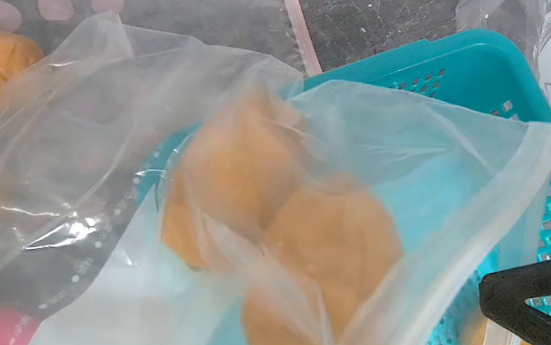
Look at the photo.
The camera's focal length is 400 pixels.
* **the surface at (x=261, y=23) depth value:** 37.4 cm
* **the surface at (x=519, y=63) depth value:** 25.2 cm
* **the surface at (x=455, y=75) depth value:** 27.4 cm
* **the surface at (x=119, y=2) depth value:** 37.9 cm
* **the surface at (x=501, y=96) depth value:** 26.7 cm
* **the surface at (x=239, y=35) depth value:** 37.2 cm
